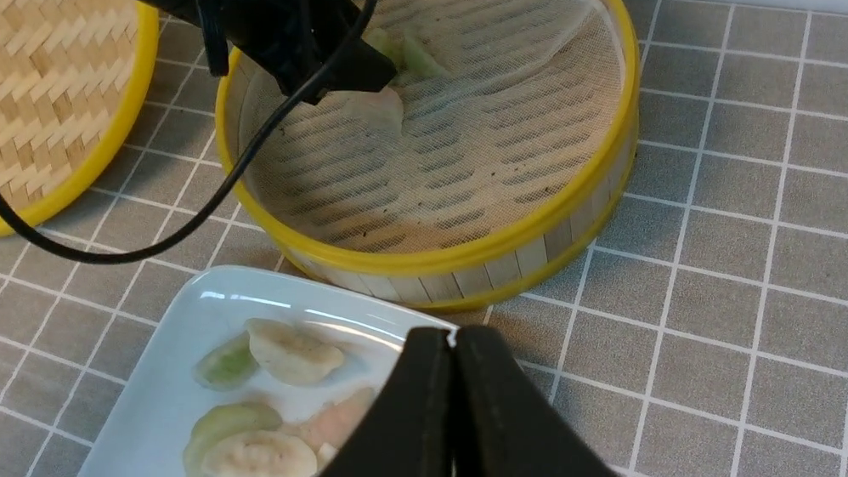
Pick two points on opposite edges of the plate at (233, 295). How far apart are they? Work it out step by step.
Physical size ≈ 9.0 cm
Edges: (208, 271), (268, 403)
Size in pixels = √((268 − 208)² + (403 − 271)²) = 145 px
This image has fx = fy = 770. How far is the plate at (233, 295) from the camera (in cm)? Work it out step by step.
Distance = focal length × physical size ÷ size in pixels = 770 × 9.0 ÷ 145 = 47.8 cm
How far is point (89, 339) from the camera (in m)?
0.503
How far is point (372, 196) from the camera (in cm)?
47.8
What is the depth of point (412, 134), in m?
0.495
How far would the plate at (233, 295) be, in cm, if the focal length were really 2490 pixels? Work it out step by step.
Distance = focal length × physical size ÷ size in pixels = 2490 × 9.0 ÷ 145 = 154.6 cm
